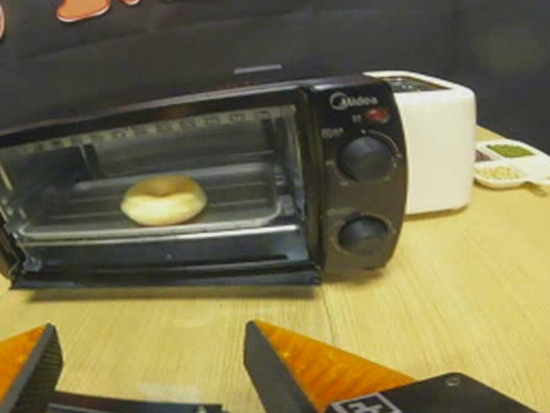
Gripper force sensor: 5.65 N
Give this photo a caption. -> A ring-shaped bread roll sits inside an open toaster oven on a wooden table.
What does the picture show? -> A gripper's orange-padded fingers face a black toaster oven holding a round bread, with a white appliance and a sectioned white dish on the table to the right.
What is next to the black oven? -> A white appliance that looks like a toaster is just to the right of the black oven.
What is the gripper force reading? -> 5.65 N
Distance, the bagel located at (162,199) to the point at (52,189)? [inches] Reply in plain English. -> Straight-line distance, the bagel located at (162,199) to the point at (52,189): 7.0 inches.
